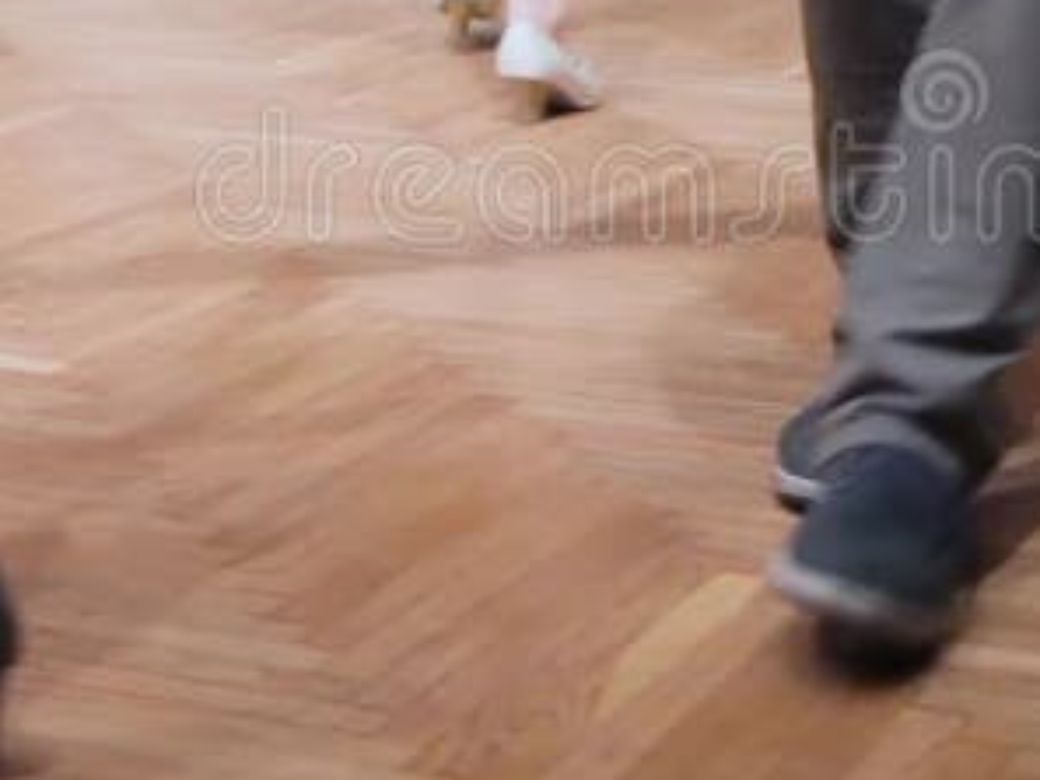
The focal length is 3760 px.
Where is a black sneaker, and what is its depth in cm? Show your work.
Location: (884, 550)
Endpoints: (852, 641), (919, 452)
Size in pixels = √((919 - 852)² + (641 - 452)²) = 201 px
Real size ≈ 13.4 cm
Distance from the camera = focal length × real size / size in pixels = 3760 × 13.4 / 201 = 250.7 cm
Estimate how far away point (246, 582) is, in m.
2.626
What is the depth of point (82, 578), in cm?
262.9
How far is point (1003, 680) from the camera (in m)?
2.527
